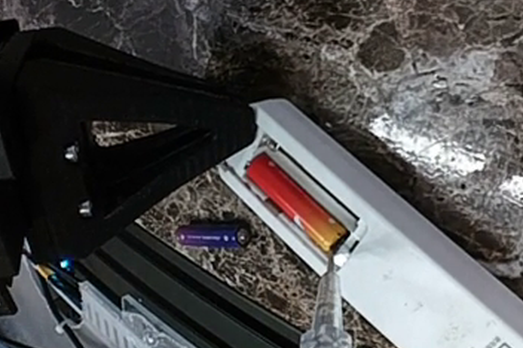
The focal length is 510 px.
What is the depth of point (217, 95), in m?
0.17
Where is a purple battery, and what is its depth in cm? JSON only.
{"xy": [232, 235], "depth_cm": 21.2}
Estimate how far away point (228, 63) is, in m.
0.20
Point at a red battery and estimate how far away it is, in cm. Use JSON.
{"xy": [265, 174], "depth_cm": 17.9}
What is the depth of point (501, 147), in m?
0.15
